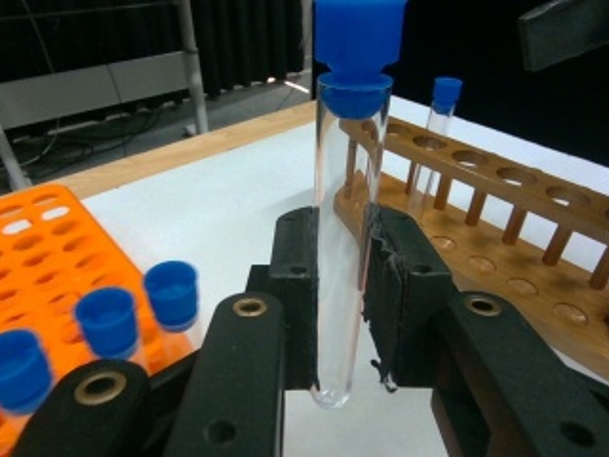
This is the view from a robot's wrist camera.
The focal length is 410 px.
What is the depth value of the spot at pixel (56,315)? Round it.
Looks like 0.21 m.
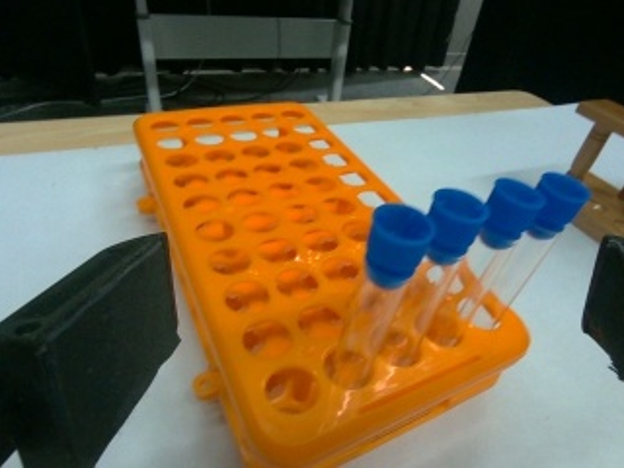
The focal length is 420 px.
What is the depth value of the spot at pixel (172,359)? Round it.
Looks like 0.20 m.
